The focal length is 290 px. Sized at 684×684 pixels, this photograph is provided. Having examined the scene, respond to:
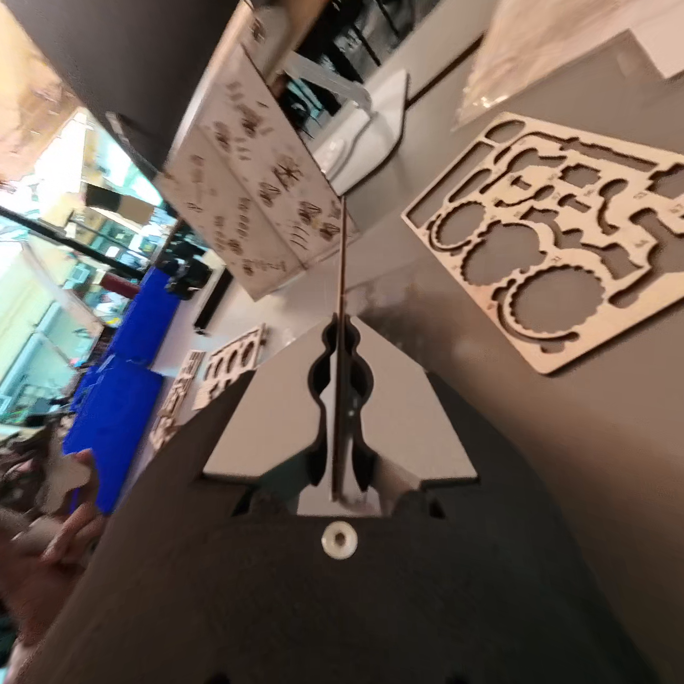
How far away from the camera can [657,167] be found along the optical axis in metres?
0.116

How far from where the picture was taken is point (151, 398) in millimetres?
608

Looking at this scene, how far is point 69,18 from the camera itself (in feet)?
0.894

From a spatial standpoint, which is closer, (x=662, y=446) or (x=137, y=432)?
(x=662, y=446)

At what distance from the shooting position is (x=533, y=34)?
0.672 feet

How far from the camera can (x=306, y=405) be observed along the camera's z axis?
82 millimetres

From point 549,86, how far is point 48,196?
7.038 metres

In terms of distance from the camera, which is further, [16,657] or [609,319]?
[16,657]

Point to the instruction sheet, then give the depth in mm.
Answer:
(252,200), 291 mm

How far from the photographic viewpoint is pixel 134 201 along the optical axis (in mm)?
2328

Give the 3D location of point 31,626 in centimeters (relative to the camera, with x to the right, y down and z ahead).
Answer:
(-29.1, 26.6, 26.9)

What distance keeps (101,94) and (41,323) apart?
6152 millimetres

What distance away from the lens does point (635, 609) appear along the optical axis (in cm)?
8.2

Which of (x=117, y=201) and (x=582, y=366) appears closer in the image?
(x=582, y=366)

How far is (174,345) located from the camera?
2.271 ft

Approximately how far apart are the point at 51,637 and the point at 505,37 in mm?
379

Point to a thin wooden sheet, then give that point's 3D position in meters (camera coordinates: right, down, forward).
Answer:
(342, 259), at (0.000, -0.055, 0.190)

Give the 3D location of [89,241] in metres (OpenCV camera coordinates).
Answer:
(-3.864, -1.543, 4.400)

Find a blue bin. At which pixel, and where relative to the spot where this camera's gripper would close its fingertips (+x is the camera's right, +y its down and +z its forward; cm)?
(118, 370), offset (-44.2, 7.0, 41.5)

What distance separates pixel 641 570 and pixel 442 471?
0.077m
